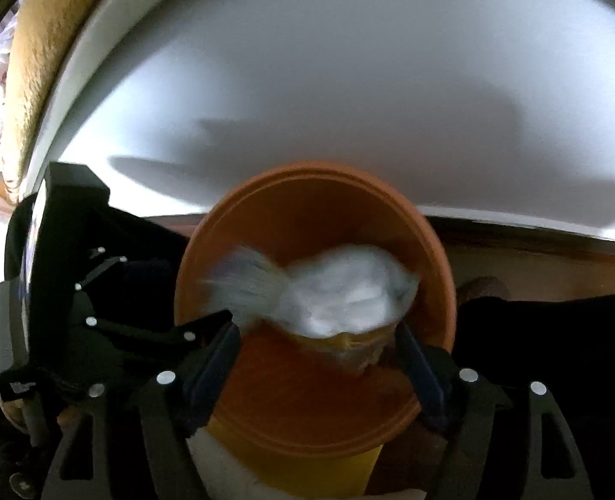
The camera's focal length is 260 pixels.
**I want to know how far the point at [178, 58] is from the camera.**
around 10.9 cm

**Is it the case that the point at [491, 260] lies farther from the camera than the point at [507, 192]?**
yes

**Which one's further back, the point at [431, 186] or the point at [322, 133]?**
the point at [431, 186]

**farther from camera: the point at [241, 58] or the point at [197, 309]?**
the point at [197, 309]

